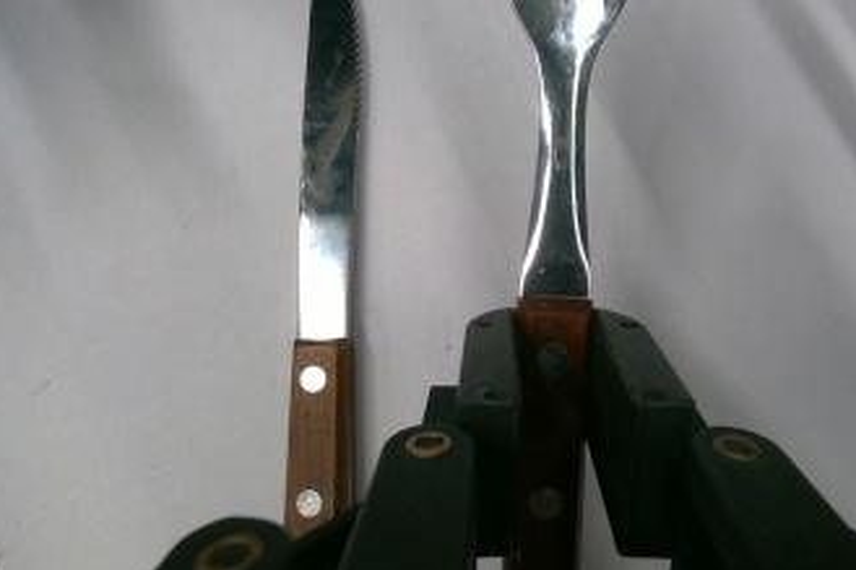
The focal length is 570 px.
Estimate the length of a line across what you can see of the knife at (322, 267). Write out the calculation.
Actual size: about 1.3 cm
Edge pixels: (301, 267), (353, 269)
Size in the image = sqrt((353 - 301)^2 + (269 - 267)^2) = 52 px
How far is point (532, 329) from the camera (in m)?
0.09
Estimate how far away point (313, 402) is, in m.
0.13
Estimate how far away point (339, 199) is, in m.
0.14
